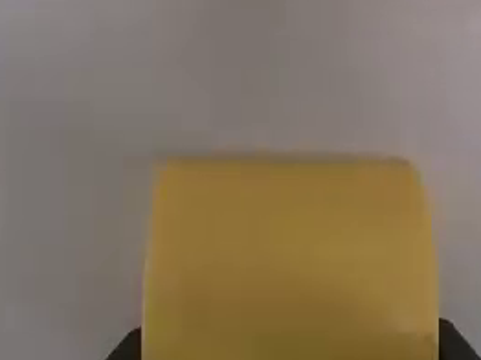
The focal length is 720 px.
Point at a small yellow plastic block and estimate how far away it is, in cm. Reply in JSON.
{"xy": [292, 280], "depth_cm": 7.6}
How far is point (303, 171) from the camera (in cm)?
8.5
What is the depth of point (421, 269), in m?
0.078
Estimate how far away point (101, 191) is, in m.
0.093
